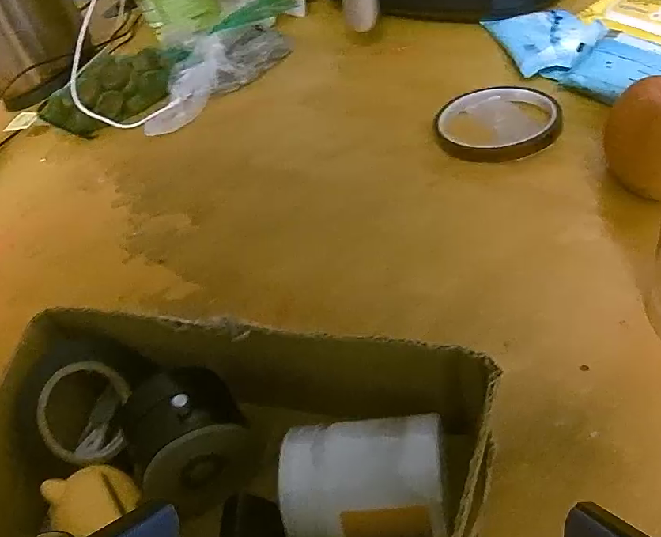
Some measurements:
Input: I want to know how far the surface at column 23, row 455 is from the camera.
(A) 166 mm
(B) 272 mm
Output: B
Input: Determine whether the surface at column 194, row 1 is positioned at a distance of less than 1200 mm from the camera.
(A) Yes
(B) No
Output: A
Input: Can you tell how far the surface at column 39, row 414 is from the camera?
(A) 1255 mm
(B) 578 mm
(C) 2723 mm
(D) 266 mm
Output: D
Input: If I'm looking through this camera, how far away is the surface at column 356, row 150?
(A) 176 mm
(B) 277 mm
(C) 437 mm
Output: C
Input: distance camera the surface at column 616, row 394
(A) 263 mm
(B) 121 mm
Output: A
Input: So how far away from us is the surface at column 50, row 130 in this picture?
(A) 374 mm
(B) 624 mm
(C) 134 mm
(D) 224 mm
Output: B
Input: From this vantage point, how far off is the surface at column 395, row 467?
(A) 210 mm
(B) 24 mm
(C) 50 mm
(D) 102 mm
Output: A
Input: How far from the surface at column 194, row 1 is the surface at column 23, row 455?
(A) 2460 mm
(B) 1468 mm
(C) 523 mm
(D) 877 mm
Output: C
